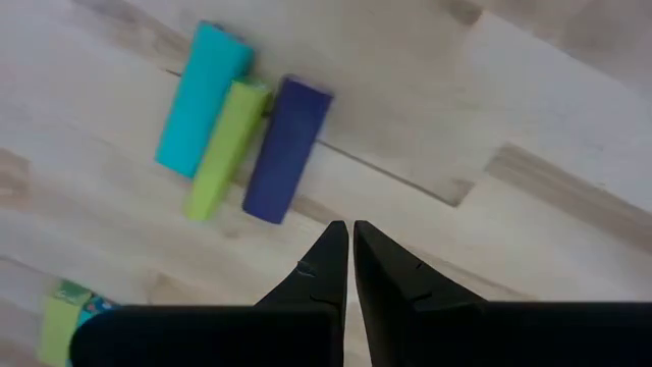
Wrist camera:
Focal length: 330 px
Query: In the end effector's frame, what displacement reaches the yellow-green block near 238,118 (millimeters)?
Result: left: 49 mm; up: 29 mm; forward: 55 mm
